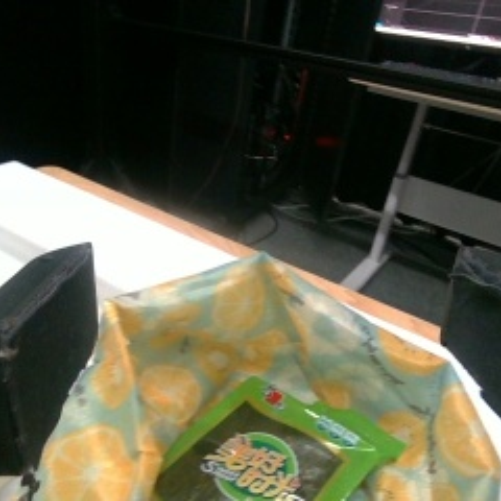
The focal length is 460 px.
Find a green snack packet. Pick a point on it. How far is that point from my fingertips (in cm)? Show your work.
Where the fingertips would meet: pixel (260, 276), depth ~ 11.2 cm
Green snack packet: pixel (272, 447), depth ~ 29.0 cm
Forward = object depth - fingertip depth = 29.0 - 11.2 = 17.8 cm
Right of the fingertips ~ 2.2 cm
Down from the fingertips ~ 12.0 cm
Straight-line distance = sqrt(forward**2 + right**2 + down**2) = sqrt(17.8**2 + 2.2**2 + 12.0**2) = 21.6 cm
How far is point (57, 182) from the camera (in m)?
0.674
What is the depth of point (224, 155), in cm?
168.2
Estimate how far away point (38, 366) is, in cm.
7.1
